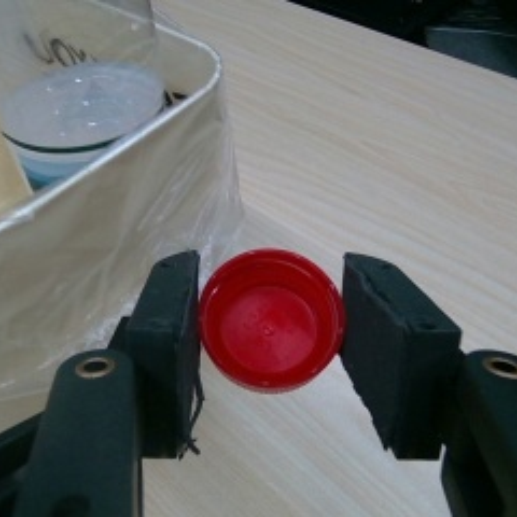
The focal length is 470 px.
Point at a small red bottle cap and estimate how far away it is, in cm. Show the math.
Pixel: (270, 304)
Edge pixels: (272, 250), (272, 390)
Size in pixels = 390 − 250 = 140 px
Physical size ≈ 2.8 cm
Distance from the camera = focal length × physical size / size in pixels = 470 × 2.8 / 140 = 9.4 cm
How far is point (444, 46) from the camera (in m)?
1.712
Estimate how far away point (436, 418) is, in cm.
7.6
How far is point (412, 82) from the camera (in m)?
0.420
